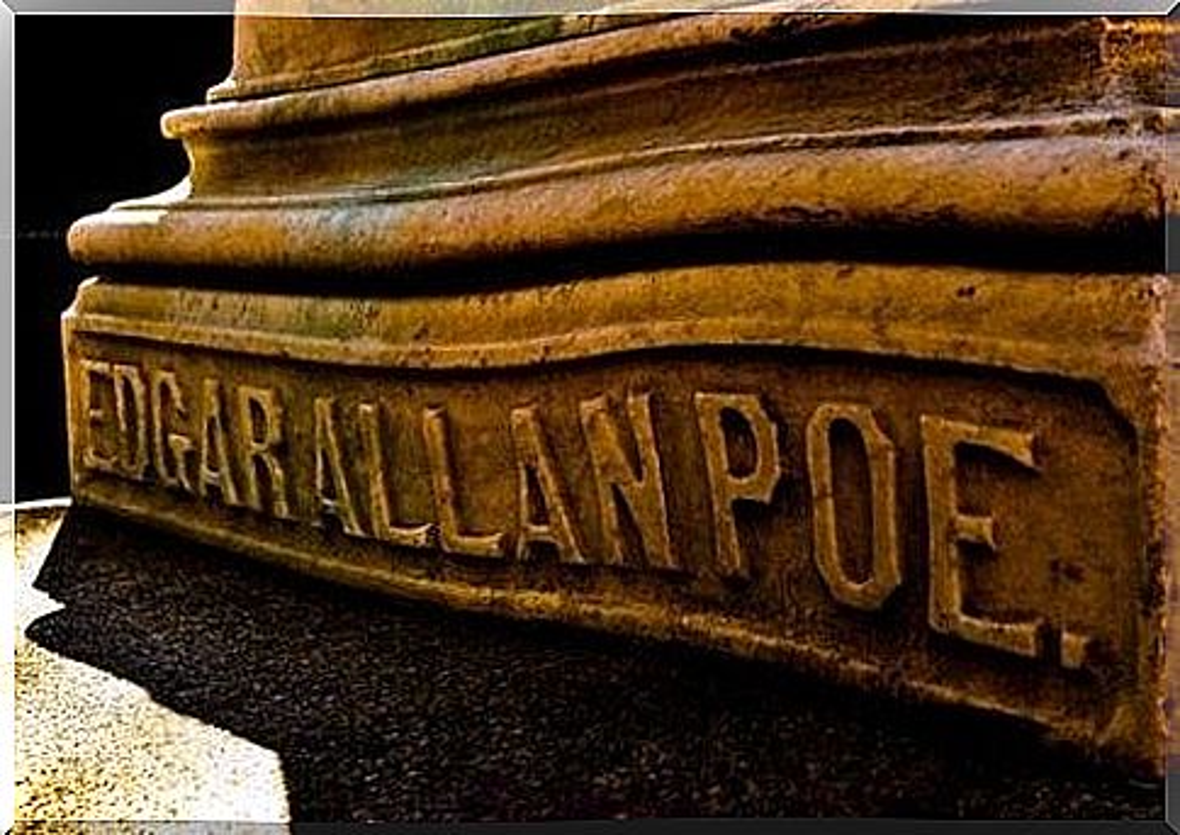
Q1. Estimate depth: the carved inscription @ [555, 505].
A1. 1.36 m.

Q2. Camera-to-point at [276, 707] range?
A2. 1.30 m.

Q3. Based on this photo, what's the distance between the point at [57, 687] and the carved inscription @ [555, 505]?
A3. 0.33 m.

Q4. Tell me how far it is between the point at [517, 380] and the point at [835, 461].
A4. 0.26 m.

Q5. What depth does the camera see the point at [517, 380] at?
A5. 1.39 m.

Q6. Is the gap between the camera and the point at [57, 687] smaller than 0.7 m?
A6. No.

